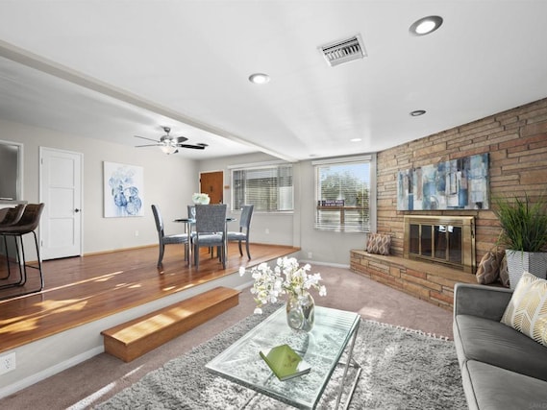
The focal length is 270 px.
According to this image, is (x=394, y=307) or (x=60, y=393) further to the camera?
(x=394, y=307)

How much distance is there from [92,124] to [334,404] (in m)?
5.08

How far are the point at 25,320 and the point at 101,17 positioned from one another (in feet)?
7.78

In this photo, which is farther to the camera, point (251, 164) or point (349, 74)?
point (251, 164)

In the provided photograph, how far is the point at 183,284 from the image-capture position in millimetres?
3251

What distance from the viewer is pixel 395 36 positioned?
5.81 feet

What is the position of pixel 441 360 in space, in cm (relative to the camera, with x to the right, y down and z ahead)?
(130, 120, 209)

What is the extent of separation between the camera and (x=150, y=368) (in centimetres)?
202

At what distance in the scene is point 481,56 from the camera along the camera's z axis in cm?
201

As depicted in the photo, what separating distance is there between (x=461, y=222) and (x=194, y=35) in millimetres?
3812

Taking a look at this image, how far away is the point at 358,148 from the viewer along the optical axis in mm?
4977

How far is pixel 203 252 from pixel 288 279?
4.59m

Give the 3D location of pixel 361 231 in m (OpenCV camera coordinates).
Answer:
(1.79, 0.55, 5.47)

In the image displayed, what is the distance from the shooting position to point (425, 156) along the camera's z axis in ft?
14.0

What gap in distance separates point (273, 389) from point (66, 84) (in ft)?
11.9

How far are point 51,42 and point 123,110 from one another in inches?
78.7

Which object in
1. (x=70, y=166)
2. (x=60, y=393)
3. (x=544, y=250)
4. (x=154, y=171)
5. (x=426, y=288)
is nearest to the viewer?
(x=60, y=393)

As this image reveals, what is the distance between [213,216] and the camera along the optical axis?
400 cm

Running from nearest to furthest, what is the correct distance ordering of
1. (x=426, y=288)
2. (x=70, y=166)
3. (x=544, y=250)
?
(x=544, y=250), (x=426, y=288), (x=70, y=166)

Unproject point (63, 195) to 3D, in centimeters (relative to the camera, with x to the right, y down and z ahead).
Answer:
(-393, -18, 494)

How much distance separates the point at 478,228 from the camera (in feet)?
11.4

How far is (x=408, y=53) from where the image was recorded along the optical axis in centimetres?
196

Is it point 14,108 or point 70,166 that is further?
point 70,166
